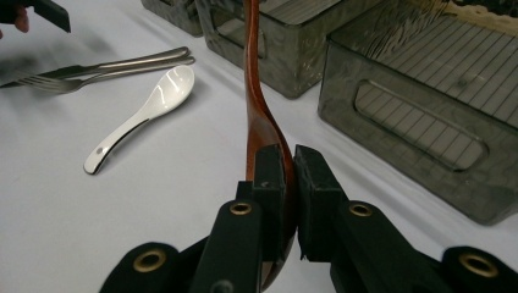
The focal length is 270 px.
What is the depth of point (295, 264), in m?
0.17
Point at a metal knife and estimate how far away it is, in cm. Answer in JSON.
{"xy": [76, 70], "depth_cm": 31.7}
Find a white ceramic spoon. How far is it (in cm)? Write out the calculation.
Position in the image: (171, 90)
Endpoints: (89, 172), (191, 70)
Span in pixels = √((191 − 89)² + (172 − 70)²) = 144 px
True span ≈ 13.0 cm
Depth = focal length × true span / span in pixels = 270 × 13.0 / 144 = 24.4 cm
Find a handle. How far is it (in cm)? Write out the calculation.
Position in the image: (98, 155)
Endpoints: (85, 170), (139, 116)
Span in pixels = √((139 − 85)² + (170 − 116)²) = 76 px
True span ≈ 6.5 cm
Depth = focal length × true span / span in pixels = 270 × 6.5 / 76 = 23.1 cm
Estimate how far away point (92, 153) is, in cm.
22.7
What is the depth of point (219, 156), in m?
0.22
